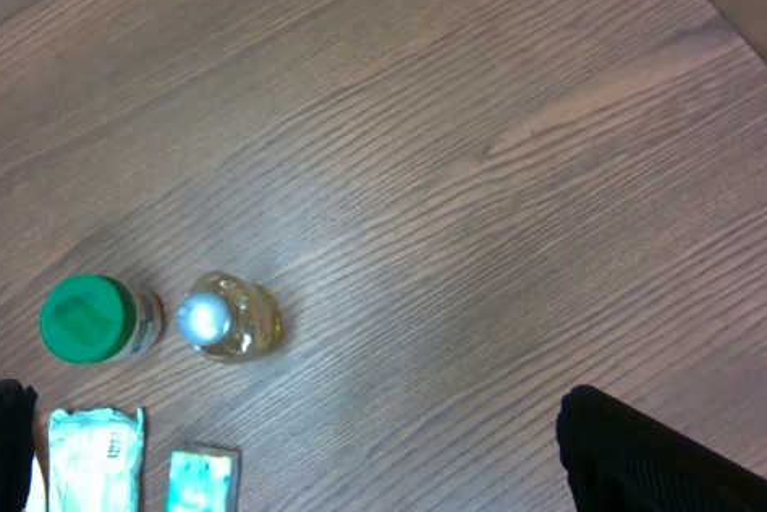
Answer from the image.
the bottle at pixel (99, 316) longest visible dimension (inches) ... 3.7
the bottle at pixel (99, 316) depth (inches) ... 15.2
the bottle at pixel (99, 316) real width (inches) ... 2.5
